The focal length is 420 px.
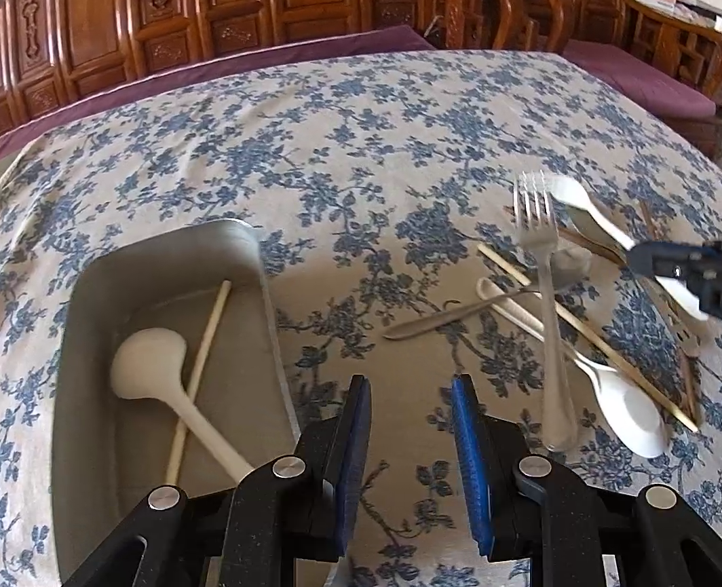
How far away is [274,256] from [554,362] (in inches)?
7.85

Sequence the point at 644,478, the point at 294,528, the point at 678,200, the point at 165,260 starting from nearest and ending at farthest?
the point at 294,528 → the point at 644,478 → the point at 165,260 → the point at 678,200

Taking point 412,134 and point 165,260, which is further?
point 412,134

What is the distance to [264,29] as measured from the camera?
1043 millimetres

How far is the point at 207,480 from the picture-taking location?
0.618 ft

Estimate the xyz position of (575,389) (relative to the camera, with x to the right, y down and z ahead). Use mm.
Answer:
(120, 55, 210)

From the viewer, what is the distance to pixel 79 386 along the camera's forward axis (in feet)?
0.610

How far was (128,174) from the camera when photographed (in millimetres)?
395

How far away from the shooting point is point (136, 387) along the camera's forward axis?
0.675 ft

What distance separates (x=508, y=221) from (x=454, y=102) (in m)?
0.238

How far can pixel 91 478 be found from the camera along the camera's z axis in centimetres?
16.4

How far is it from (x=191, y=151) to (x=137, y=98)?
0.709 meters

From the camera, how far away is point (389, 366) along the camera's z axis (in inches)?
9.06

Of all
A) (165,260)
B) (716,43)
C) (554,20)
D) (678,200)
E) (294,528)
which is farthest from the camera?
(716,43)

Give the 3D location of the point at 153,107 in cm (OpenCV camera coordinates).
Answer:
(-31.9, -27.1, 52.6)

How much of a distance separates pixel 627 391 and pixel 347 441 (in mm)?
173

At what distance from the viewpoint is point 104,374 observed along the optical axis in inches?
8.62

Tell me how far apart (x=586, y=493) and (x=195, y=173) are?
1.332ft

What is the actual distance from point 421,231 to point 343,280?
0.234 ft

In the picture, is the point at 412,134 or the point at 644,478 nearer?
the point at 644,478

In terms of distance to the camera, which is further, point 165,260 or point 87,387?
point 165,260

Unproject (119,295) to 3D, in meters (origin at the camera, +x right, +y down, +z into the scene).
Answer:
(-0.160, 0.002, 0.243)

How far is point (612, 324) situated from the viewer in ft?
0.777
